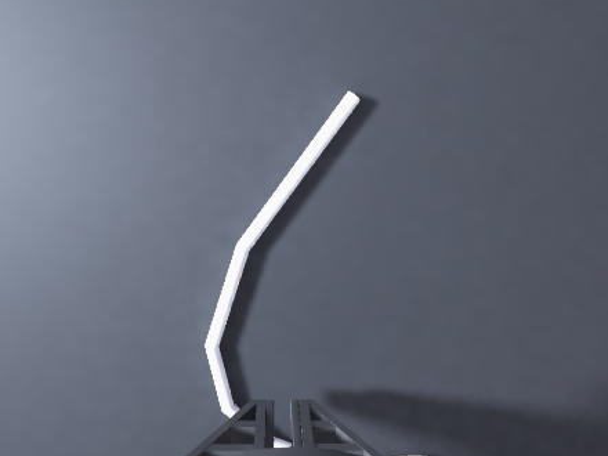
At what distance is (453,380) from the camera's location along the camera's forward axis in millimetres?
145

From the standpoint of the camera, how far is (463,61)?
127 mm

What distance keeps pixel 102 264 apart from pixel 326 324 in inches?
2.57

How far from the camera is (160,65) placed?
0.119 meters

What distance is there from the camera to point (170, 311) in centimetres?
13.1

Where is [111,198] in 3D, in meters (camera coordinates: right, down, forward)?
(-0.052, -0.008, 0.124)

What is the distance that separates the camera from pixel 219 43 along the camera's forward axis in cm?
12.0

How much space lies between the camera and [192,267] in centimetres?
13.0

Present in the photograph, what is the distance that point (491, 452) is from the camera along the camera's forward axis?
0.496 ft

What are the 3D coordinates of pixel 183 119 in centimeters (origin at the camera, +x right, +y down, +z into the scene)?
(-3.2, -2.9, 12.2)

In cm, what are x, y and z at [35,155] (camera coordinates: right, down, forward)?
(-7.0, -1.9, 12.0)

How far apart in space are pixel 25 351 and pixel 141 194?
0.184 ft

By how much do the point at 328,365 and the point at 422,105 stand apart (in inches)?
3.11

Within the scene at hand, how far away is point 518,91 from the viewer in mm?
131

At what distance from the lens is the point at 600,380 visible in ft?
0.493

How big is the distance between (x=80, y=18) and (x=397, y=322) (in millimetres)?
118

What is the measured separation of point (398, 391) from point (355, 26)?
106 millimetres

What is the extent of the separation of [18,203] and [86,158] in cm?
2.2
